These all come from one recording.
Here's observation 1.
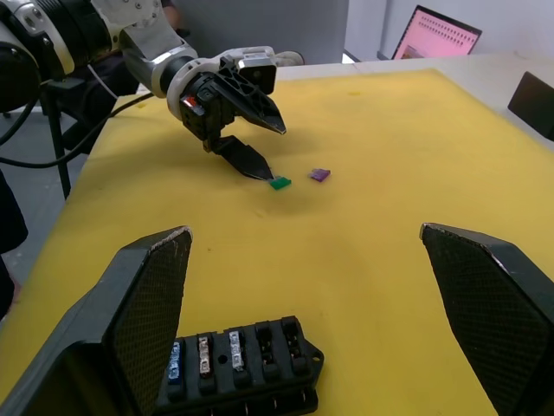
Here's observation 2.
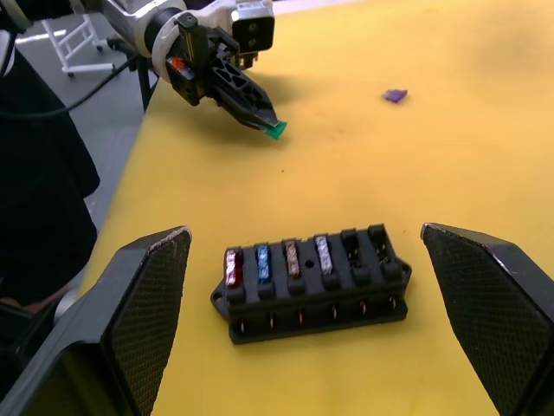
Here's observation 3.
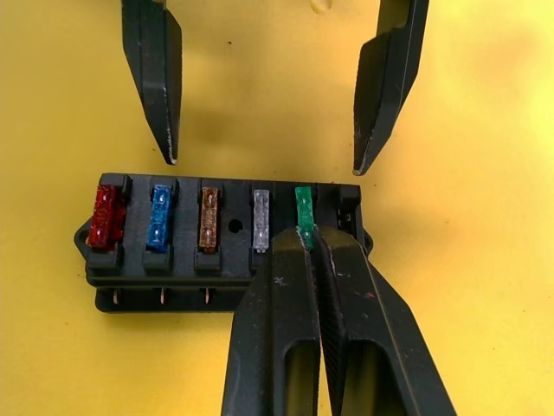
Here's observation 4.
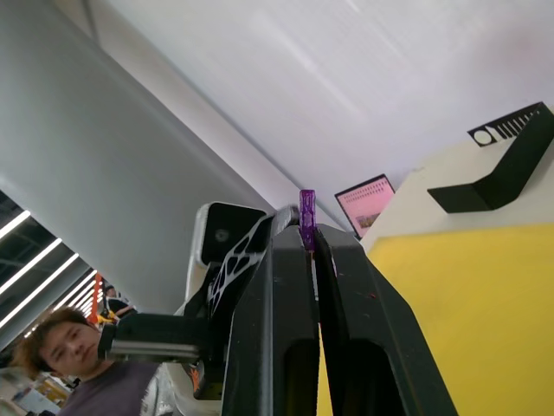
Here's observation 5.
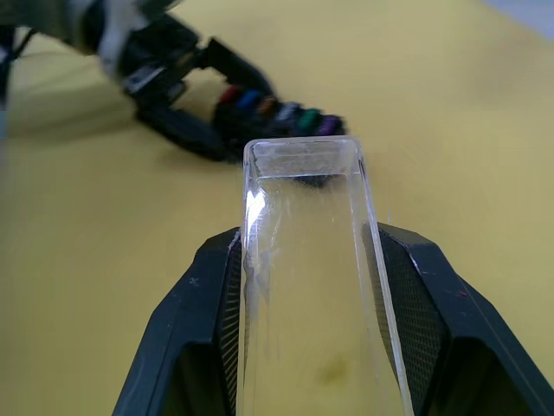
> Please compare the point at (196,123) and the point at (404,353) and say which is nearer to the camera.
The point at (404,353)
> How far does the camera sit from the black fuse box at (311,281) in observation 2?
0.168 meters
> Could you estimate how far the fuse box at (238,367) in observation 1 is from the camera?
0.168 meters
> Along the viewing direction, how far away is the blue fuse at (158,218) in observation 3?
0.103 meters
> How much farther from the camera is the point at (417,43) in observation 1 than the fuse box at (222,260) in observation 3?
0.932 meters
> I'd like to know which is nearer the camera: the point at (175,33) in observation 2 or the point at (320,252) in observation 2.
The point at (320,252) in observation 2
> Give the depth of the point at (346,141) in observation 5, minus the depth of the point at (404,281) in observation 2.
-0.060 meters
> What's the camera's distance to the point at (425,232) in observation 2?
0.101 meters
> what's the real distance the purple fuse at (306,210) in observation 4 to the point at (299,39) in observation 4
0.905 meters
